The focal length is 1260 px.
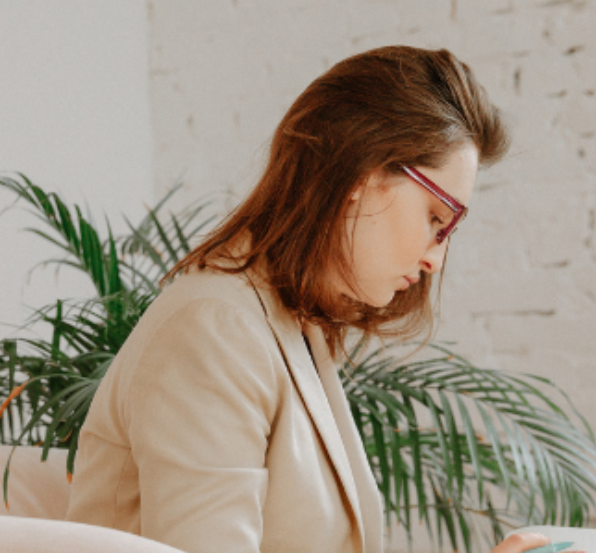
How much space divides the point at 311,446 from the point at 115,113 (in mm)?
2020

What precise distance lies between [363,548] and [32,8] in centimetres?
190

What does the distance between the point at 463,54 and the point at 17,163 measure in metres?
0.97

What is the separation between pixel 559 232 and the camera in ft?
8.57

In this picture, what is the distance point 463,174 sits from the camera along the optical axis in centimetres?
124

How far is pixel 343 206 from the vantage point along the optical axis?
121cm

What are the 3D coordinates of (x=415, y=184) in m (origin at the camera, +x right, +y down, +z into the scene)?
(0.11, -0.09, 1.21)

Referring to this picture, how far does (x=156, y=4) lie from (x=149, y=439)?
2285mm

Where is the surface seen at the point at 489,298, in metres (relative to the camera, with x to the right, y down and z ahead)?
(0.41, 0.05, 2.68)

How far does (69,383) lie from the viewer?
1871 mm

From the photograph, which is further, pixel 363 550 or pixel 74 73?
pixel 74 73

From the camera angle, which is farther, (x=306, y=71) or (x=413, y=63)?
(x=306, y=71)

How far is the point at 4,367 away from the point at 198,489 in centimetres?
90

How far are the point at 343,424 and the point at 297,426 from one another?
0.42ft

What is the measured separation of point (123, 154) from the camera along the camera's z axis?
120 inches

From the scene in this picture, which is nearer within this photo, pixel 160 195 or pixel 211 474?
pixel 211 474

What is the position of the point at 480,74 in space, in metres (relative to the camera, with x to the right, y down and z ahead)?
(0.38, -0.42, 2.71)

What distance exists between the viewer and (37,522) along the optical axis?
77cm

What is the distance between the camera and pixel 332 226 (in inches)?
47.8

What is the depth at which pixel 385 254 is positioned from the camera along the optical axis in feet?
4.00

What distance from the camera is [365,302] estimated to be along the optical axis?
4.18 feet

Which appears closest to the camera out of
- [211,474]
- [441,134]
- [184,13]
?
[211,474]

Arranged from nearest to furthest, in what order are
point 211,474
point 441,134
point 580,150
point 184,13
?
point 211,474 → point 441,134 → point 580,150 → point 184,13
